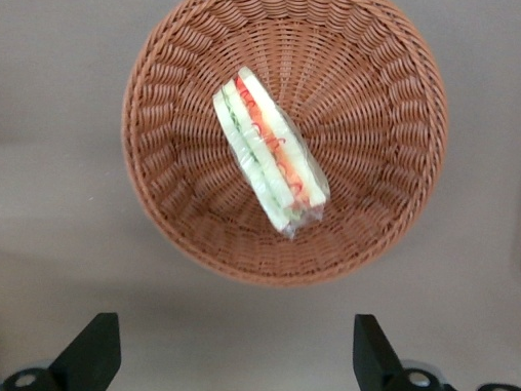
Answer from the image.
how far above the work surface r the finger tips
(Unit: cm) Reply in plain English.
The drop is 27.0 centimetres.
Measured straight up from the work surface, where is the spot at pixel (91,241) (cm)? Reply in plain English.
It's 0.0 centimetres up.
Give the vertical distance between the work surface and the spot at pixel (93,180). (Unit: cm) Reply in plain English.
It's 0.0 centimetres up.
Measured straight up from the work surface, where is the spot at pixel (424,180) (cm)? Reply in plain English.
It's 5.7 centimetres up.
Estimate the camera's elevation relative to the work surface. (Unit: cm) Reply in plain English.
The camera is at 40.7 centimetres.
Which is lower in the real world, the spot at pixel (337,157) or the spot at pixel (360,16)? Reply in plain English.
The spot at pixel (337,157) is lower.
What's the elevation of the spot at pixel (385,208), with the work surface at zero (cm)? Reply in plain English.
It's 3.8 centimetres up.
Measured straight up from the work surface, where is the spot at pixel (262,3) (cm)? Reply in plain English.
It's 3.3 centimetres up.
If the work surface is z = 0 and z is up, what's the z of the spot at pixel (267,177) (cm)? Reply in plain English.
It's 11.1 centimetres up.
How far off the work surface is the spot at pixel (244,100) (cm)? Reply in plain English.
Its height is 5.8 centimetres.
